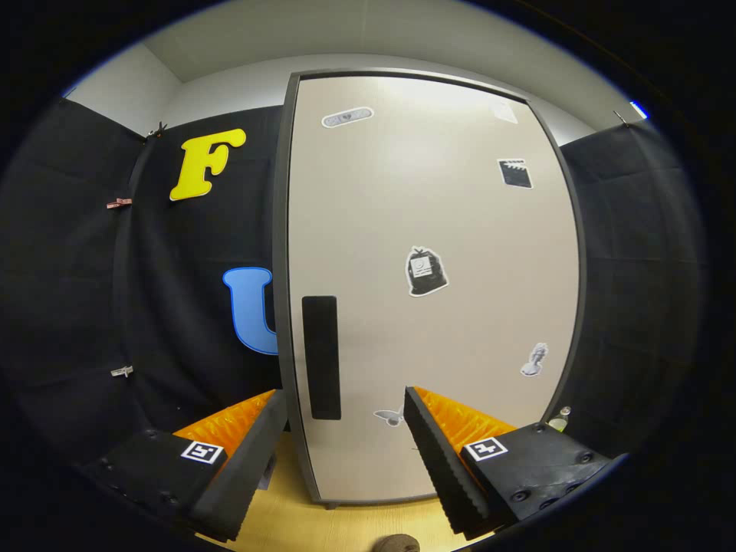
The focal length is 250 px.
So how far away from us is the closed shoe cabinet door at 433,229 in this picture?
247 mm
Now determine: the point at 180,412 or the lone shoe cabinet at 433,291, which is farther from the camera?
the point at 180,412
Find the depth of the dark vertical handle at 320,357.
239 mm
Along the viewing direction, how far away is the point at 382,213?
245 mm
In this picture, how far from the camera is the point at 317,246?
241 mm
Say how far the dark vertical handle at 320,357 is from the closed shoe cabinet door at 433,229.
188 mm
